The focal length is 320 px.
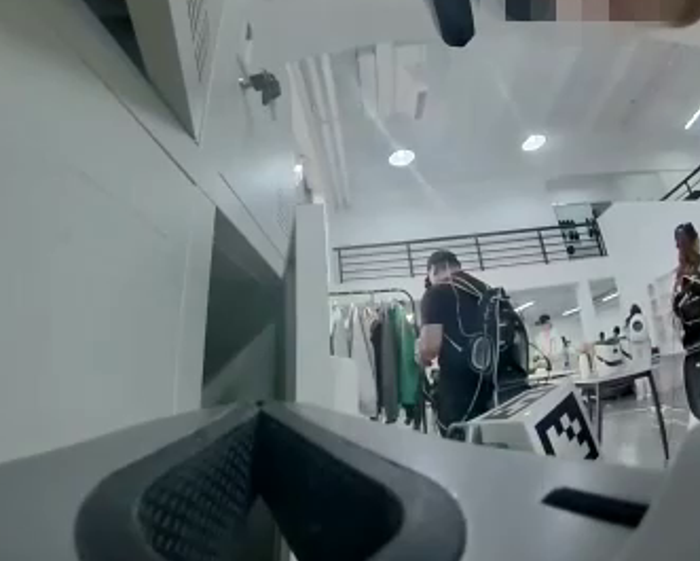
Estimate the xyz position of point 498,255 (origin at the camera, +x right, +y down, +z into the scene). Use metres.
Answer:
(3.016, -0.466, 6.629)

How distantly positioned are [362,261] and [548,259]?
3.836 m

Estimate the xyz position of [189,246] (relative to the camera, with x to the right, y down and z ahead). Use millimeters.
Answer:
(-93, -19, 171)

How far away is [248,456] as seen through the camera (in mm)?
98

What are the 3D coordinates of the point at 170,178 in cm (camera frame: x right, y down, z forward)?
(-9.7, -5.6, 15.2)

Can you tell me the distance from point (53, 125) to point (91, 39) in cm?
5.2

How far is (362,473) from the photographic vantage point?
7.2cm

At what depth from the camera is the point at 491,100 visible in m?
4.513

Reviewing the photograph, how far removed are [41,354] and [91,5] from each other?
152 millimetres

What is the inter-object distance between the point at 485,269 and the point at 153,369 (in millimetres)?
7029

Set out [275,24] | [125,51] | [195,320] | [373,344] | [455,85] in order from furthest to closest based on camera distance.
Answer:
[455,85], [373,344], [275,24], [195,320], [125,51]

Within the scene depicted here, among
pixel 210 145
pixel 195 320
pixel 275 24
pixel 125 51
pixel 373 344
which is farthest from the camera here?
pixel 373 344

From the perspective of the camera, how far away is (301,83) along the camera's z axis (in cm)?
384.1

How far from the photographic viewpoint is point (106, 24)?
3.63 inches

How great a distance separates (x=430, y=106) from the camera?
179.84 inches

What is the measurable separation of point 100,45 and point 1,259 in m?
0.108

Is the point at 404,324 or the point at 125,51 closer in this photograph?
the point at 125,51

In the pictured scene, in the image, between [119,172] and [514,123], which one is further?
[514,123]

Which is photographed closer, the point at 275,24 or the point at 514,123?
the point at 275,24

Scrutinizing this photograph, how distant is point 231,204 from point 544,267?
7.470 m

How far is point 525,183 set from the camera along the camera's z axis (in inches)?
247.16

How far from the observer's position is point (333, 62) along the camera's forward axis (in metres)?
3.741

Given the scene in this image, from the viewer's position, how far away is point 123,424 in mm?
108
